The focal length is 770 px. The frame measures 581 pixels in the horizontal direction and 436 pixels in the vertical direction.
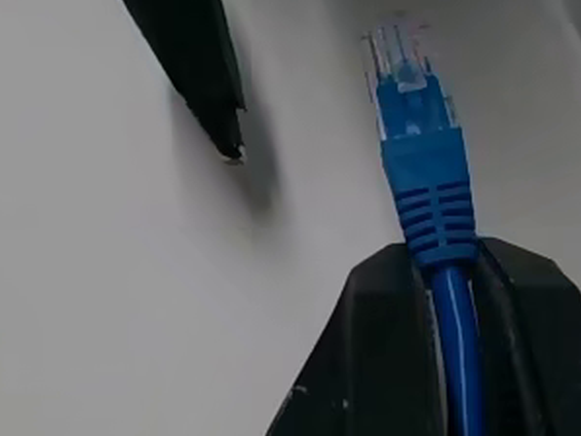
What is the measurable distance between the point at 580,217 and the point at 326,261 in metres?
0.043

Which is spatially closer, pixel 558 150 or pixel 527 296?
pixel 527 296

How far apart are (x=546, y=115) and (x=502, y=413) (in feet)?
0.263

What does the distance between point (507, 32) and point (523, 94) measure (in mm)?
17

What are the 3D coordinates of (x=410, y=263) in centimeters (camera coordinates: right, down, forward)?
(1.4, 0.5, 8.6)

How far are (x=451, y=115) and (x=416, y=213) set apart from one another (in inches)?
0.61

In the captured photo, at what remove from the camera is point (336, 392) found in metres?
0.069

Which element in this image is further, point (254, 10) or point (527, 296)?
point (254, 10)

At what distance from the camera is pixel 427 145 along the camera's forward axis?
9.9 cm

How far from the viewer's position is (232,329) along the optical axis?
0.120 metres

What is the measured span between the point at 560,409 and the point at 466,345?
0.021m

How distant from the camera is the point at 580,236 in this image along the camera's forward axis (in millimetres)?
123

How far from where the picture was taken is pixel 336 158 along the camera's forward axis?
5.36 inches

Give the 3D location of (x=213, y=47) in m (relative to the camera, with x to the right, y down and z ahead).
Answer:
(-0.011, -0.025, 0.115)

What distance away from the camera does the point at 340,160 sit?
0.446 feet

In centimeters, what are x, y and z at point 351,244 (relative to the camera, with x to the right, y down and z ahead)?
(1.0, 0.4, 12.6)

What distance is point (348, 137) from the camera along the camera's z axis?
13.8 cm

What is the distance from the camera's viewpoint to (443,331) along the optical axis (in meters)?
0.087

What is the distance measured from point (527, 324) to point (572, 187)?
6.5 cm

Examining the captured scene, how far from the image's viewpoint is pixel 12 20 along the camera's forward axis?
0.537 ft
